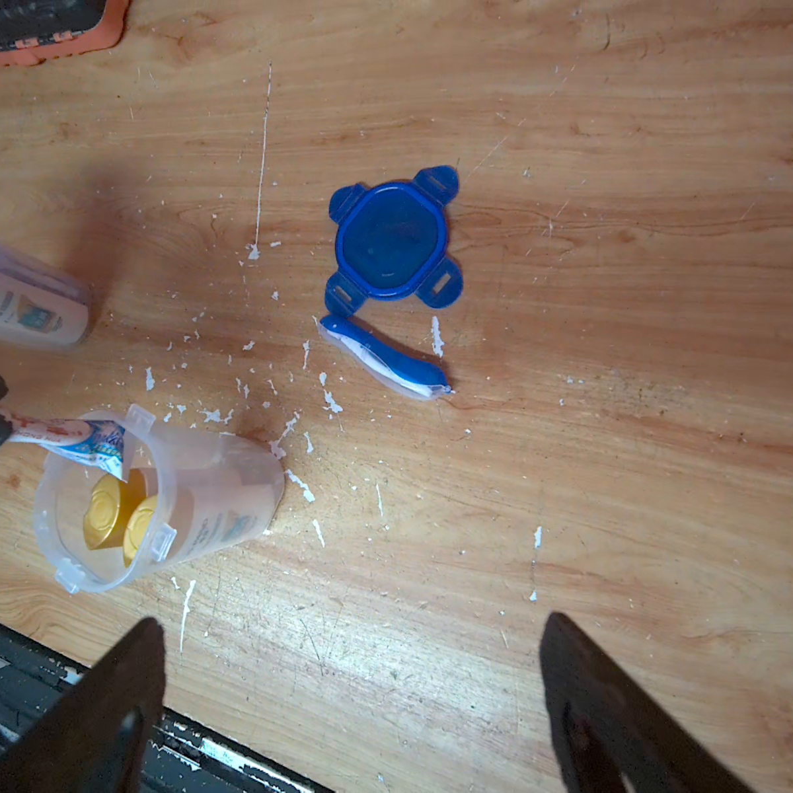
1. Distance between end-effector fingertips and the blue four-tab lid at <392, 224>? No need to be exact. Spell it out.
thirty centimetres
